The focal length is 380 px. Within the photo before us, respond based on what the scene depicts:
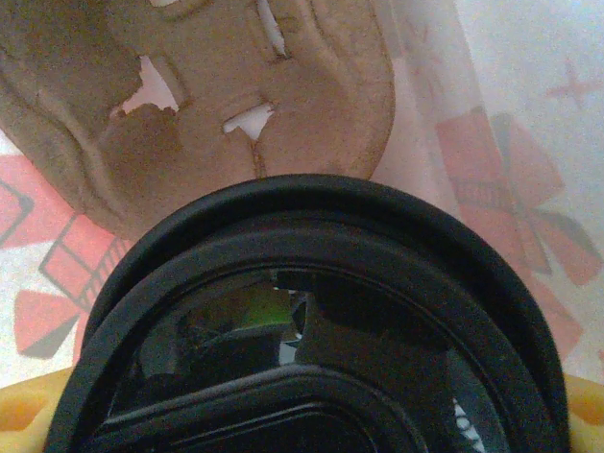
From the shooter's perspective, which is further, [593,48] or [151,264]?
[593,48]

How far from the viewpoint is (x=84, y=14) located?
12.8cm

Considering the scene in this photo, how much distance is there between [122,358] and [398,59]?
0.427 feet

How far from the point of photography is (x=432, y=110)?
144 millimetres

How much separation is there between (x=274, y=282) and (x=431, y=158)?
11.2 centimetres

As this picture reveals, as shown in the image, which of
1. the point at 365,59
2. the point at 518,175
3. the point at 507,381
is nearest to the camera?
the point at 507,381

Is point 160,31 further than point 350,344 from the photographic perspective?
Yes

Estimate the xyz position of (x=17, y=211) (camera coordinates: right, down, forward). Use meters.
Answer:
(-0.132, -0.007, 0.174)

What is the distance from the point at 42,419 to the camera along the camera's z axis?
6.2cm

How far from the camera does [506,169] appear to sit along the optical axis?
0.151 metres

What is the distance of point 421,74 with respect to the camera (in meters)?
0.140

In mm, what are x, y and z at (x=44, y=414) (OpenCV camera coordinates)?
(-44, 32, 64)

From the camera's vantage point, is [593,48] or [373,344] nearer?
[373,344]

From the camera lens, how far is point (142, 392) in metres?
0.063

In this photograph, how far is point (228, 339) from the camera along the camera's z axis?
64 millimetres

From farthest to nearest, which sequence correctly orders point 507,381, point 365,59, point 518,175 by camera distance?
point 518,175 > point 365,59 > point 507,381

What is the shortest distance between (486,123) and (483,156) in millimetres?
13

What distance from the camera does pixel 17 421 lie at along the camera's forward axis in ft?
0.216

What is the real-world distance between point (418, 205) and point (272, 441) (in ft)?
0.155

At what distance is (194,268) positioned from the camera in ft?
0.200

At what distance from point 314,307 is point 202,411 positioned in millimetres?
25

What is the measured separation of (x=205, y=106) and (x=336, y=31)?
0.057 meters

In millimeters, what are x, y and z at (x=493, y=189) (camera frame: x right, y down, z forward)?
(79, -15, 154)
